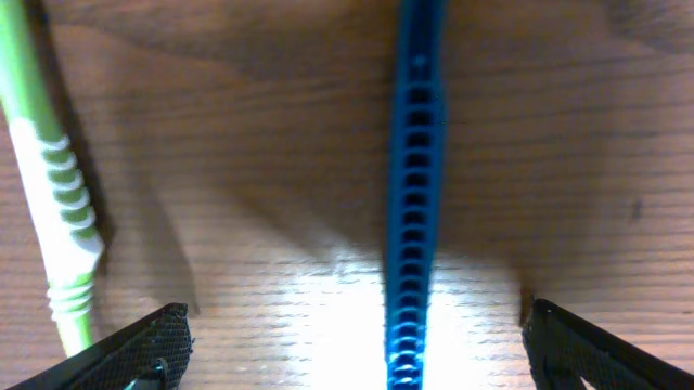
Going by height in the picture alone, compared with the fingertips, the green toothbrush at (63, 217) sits higher.
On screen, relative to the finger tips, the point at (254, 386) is lower.
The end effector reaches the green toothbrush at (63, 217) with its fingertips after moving 6.7 centimetres to the left, 3.1 centimetres up and 0.1 centimetres forward.
